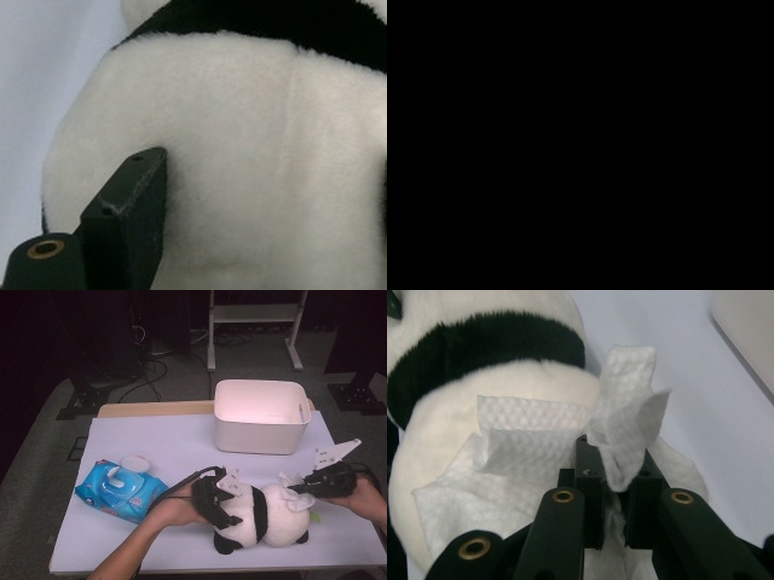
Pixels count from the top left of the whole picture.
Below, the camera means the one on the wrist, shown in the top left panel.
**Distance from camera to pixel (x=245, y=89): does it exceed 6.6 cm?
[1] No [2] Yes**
2

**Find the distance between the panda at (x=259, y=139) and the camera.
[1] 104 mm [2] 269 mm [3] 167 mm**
1

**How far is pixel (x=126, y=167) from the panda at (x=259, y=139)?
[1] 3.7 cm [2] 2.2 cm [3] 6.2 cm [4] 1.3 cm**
1

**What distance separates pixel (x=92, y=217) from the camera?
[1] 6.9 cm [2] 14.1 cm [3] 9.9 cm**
1

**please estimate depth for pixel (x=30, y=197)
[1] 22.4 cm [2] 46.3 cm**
1

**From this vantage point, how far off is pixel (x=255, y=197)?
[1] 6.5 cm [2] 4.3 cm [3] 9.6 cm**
3

